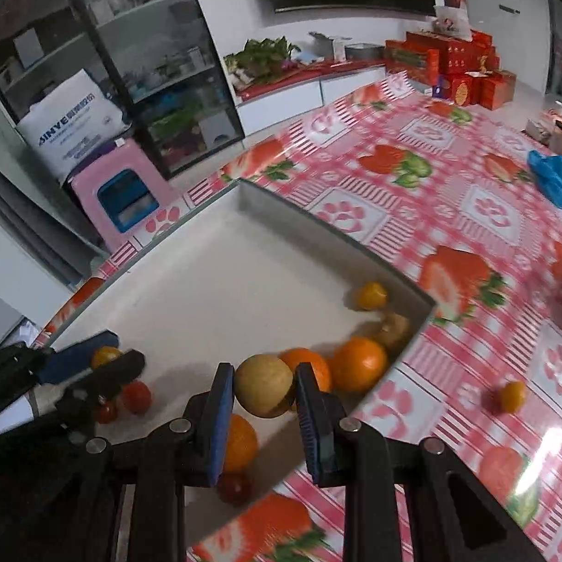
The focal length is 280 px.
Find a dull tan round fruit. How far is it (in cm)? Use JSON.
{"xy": [263, 380], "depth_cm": 10.9}
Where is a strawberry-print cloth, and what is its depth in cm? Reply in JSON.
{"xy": [432, 185], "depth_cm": 25.5}
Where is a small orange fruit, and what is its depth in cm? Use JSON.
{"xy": [358, 365], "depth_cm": 15.2}
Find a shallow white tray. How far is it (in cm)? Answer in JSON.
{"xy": [250, 276], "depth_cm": 23.9}
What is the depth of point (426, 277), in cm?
20.5
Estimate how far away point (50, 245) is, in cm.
83.1
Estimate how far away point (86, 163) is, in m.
0.766
